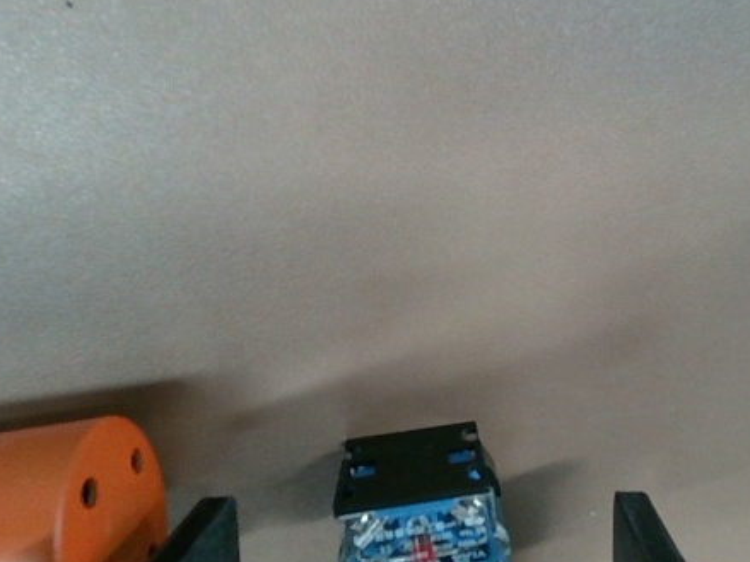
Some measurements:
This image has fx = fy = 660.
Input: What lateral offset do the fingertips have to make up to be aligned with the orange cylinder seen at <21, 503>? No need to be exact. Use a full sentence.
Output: The left-right offset of the orange cylinder seen at <21, 503> with respect to the end effector is 3 in left.
